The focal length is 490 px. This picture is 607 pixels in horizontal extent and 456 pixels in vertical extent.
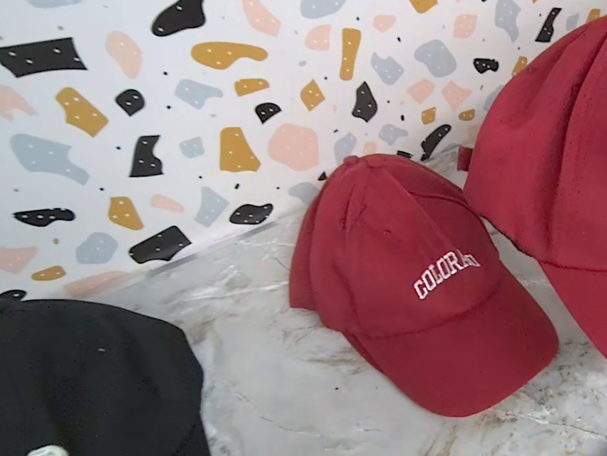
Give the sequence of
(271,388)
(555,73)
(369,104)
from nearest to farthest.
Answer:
1. (555,73)
2. (271,388)
3. (369,104)

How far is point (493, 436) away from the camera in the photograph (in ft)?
1.17

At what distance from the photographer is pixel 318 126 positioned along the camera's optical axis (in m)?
0.57

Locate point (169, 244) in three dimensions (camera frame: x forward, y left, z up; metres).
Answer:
(0.591, 0.133, -0.022)

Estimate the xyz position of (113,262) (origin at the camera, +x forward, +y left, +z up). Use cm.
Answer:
(58.0, 18.2, -3.8)

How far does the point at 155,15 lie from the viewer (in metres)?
0.47

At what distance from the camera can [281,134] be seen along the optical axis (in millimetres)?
562

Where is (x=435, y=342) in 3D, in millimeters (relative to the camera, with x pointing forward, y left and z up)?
(398, -112, -91)

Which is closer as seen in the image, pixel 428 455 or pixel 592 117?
pixel 592 117

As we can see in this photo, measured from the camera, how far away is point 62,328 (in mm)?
404

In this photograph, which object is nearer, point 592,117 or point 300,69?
point 592,117

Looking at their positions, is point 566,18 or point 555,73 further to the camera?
point 566,18

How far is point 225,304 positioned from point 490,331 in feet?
0.86

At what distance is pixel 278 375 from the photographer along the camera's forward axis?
44.7 centimetres

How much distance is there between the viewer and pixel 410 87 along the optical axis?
0.58 meters

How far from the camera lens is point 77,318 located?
413 mm

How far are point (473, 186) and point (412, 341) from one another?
0.14 m

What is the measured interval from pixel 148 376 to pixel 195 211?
206 millimetres

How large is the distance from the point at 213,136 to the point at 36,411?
10.81 inches

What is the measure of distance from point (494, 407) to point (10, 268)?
1.508ft

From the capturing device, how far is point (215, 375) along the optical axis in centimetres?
46.2

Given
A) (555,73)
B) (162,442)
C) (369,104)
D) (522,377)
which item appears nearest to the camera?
(555,73)

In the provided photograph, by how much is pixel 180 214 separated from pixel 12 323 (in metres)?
0.20
